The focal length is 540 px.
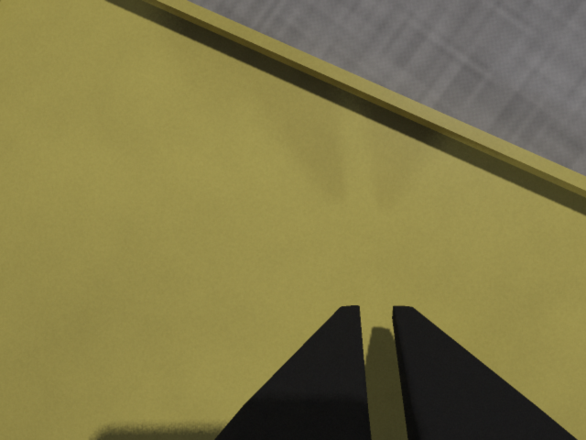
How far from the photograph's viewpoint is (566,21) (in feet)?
0.41

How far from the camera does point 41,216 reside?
0.464ft

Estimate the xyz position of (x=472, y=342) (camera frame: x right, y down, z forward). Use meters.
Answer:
(0.043, 0.029, 0.125)

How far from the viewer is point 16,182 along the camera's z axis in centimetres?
14.2

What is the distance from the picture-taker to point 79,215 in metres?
0.14

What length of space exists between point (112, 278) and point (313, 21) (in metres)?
0.08

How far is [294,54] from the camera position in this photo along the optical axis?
124mm

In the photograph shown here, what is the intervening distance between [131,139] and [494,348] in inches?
4.06

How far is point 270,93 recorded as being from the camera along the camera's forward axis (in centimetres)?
13.2

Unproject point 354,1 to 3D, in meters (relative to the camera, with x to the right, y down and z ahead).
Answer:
(0.015, -0.054, 0.132)

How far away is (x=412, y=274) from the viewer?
5.01 inches

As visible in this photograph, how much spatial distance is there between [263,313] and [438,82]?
0.07m

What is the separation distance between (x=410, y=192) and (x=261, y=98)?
4.3 cm

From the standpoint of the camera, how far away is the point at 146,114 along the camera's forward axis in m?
0.14
